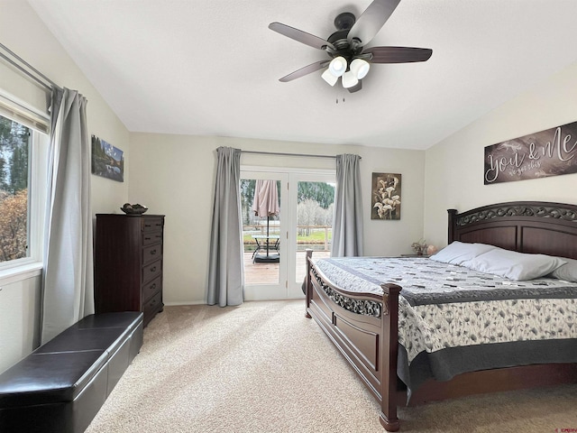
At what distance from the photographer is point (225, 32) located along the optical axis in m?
2.14

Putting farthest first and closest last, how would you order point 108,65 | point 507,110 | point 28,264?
1. point 507,110
2. point 108,65
3. point 28,264

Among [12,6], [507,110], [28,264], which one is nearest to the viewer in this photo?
[12,6]

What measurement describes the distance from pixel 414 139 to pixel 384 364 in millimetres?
3532

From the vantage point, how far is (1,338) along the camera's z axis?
5.65 feet

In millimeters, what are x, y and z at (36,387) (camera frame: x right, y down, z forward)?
(-1347, 914, 1430)

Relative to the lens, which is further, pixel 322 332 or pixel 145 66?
pixel 322 332

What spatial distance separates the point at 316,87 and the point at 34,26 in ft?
7.67

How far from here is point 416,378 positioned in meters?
1.61

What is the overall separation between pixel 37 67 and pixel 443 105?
392 centimetres

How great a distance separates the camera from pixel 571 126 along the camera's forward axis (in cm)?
249

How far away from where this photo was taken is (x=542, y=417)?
1769 mm

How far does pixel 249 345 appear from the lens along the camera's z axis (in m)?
2.69

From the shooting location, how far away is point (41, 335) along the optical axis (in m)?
2.03

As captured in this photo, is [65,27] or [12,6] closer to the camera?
[12,6]

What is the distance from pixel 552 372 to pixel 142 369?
3116 mm

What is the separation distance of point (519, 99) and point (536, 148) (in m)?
0.63

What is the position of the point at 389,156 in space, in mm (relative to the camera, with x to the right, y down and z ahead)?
(1660, -990, 4414)

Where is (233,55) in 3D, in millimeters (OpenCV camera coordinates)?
(-495, -1436, 2387)

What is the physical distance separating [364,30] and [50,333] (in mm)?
3108

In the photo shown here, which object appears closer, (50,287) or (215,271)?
(50,287)

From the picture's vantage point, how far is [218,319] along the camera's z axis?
3.32 m

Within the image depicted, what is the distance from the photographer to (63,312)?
2104 mm
